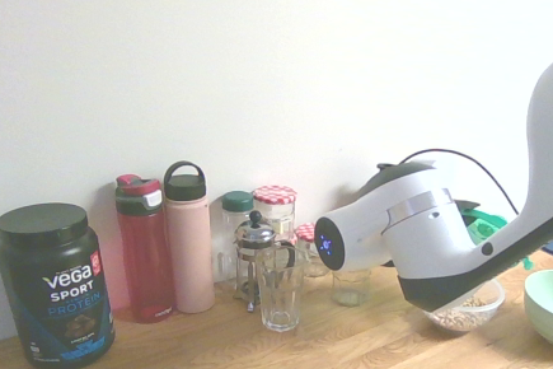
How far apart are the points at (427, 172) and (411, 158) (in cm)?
16.3
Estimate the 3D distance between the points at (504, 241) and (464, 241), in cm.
7.1
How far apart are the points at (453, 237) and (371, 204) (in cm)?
10.2
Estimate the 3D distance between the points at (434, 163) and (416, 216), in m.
0.179
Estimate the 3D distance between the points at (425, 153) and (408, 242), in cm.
22.3
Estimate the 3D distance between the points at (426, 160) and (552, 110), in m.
0.293
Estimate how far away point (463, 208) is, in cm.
82.7
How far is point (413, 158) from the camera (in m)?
0.730
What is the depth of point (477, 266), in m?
0.534
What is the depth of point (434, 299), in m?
0.566
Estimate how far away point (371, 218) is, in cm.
58.7
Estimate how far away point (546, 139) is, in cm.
43.9
